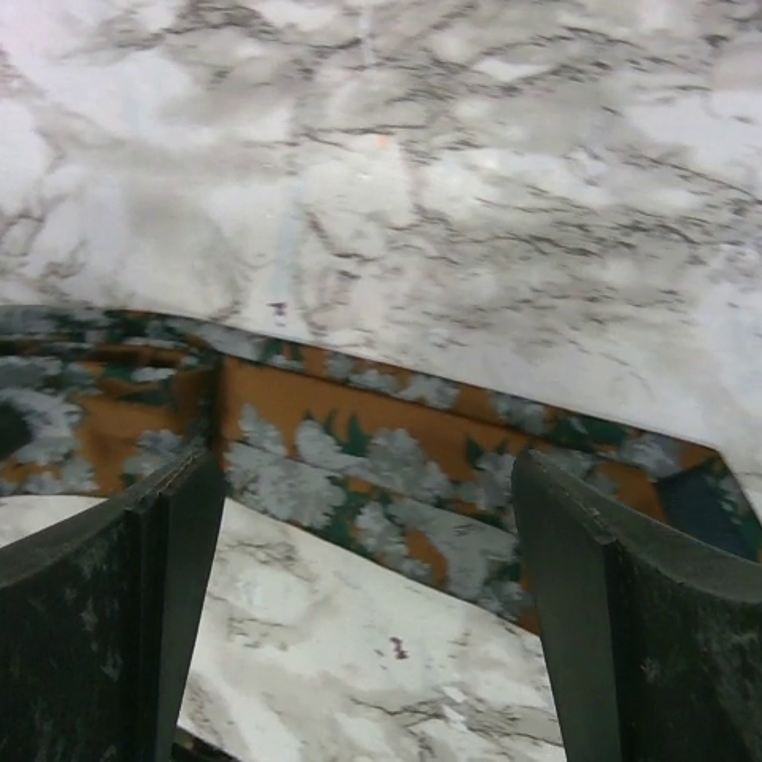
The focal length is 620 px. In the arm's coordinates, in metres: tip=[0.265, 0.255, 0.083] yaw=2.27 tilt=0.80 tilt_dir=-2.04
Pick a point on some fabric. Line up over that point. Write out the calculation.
Fabric: at (384, 459)
Where the gripper would land: (442, 416)
Error right in the image ≈ -0.021 m
Error up in the image ≈ -0.016 m
Image right, in the arm's axes = (cos(yaw), sin(yaw)) = (cos(2.27), sin(2.27)) = (-0.644, 0.765)
Image up, in the arm's axes = (-sin(yaw), cos(yaw)) = (-0.765, -0.644)
Move = error right · image right + error up · image up = -0.021 · (-0.644, 0.765) + (-0.016) · (-0.765, -0.644) = (0.026, -0.006) m
Goal = tip + move = (0.265, 0.255) + (0.026, -0.006) = (0.291, 0.249) m
Distance to move = √(0.026² + (-0.006)²) = 0.027 m
Already lined up (within 0.02 m)? 0.027 ≥ 0.02, so no
